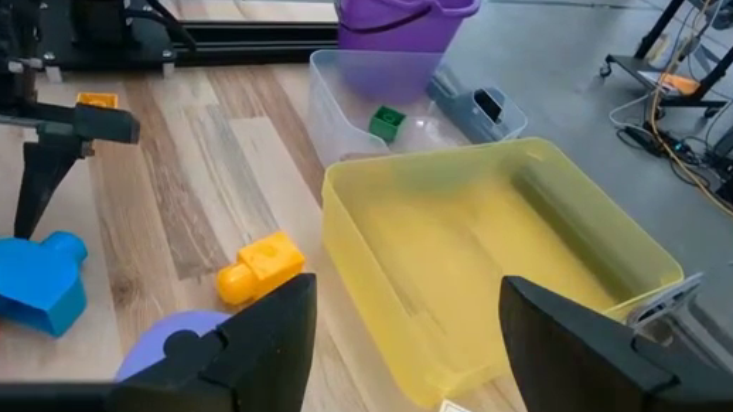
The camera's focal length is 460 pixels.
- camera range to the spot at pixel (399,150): 20.0 in
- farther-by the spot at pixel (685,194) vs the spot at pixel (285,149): 72.3 in
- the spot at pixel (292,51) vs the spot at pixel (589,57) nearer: The spot at pixel (292,51)
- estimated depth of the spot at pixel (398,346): 11.7 in
